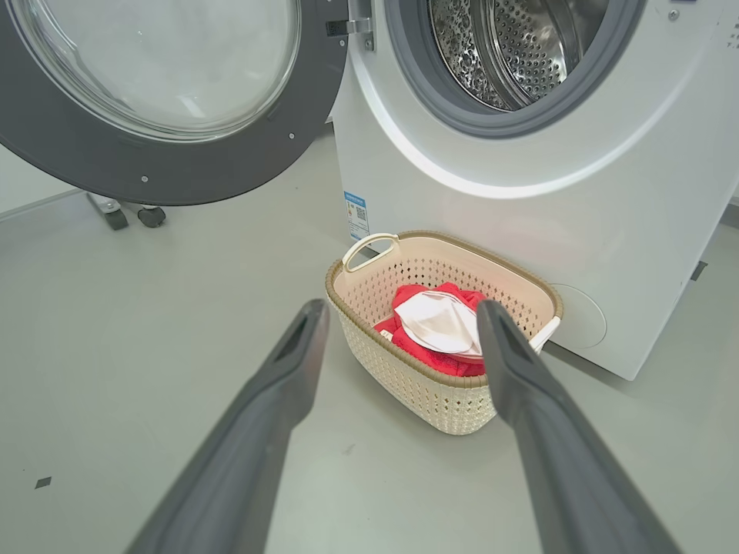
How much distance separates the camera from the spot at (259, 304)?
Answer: roughly 706 mm
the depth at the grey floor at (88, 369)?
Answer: roughly 593 mm
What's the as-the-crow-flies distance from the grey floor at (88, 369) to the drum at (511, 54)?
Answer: roughly 910 mm
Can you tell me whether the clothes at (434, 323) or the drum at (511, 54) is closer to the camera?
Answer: the clothes
